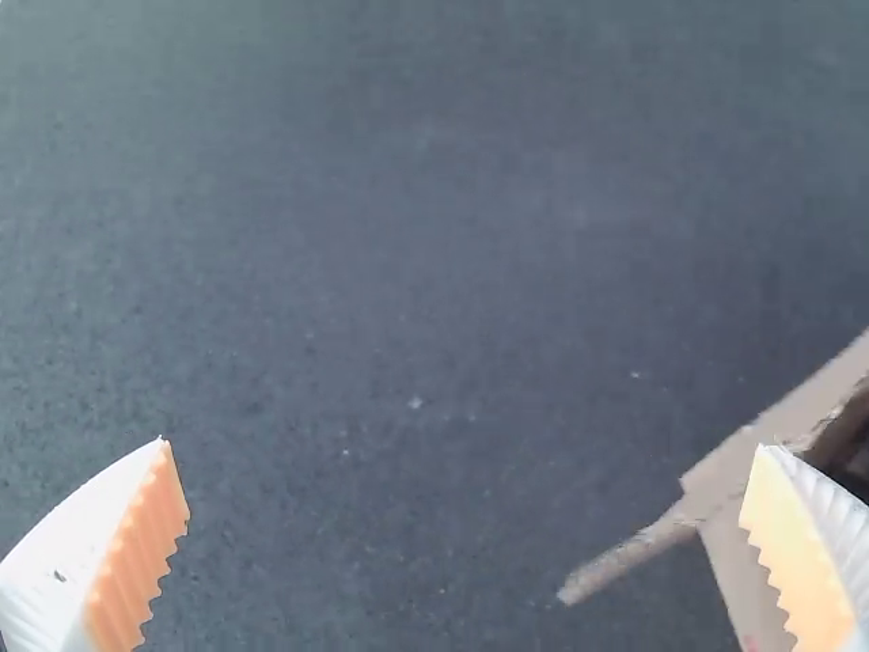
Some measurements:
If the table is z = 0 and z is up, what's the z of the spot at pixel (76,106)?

around 0.0 centimetres

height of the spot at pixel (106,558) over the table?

around 20.1 centimetres

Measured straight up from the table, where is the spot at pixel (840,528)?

around 19.7 centimetres

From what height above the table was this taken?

around 29.9 centimetres

